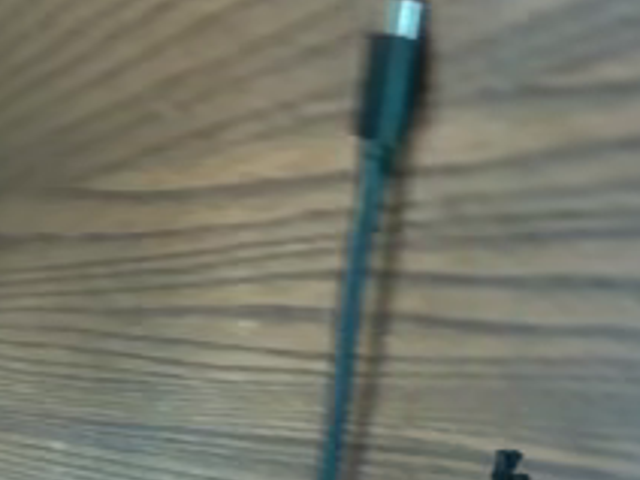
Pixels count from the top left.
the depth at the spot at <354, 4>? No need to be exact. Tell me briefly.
The camera is separated from the spot at <354, 4> by 20 centimeters.

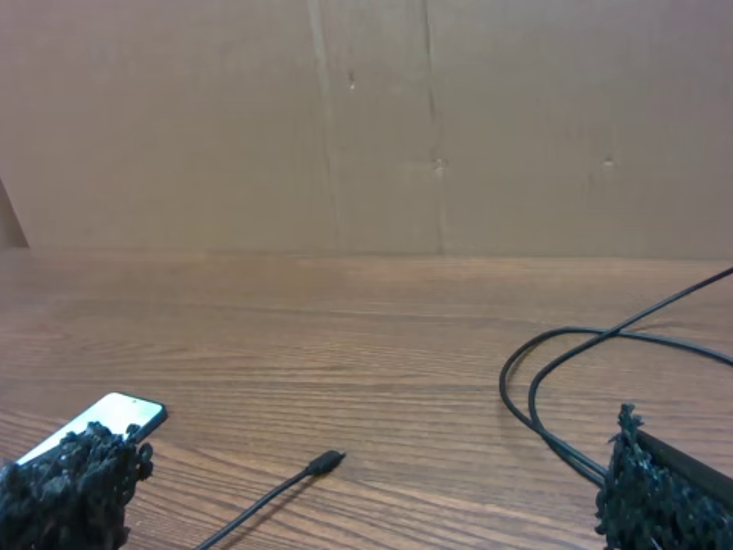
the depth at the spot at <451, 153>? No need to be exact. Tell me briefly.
The camera is separated from the spot at <451, 153> by 60 centimeters.

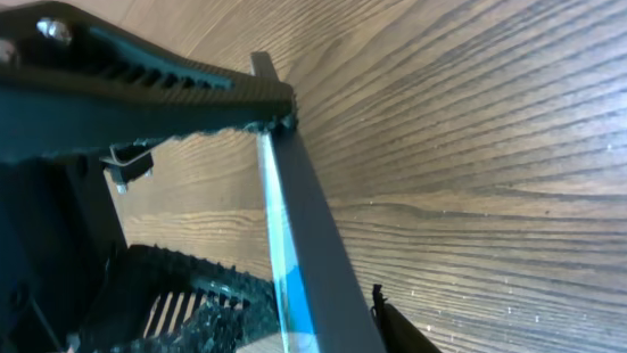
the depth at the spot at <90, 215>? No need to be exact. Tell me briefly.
The camera is separated from the spot at <90, 215> by 13 centimeters.

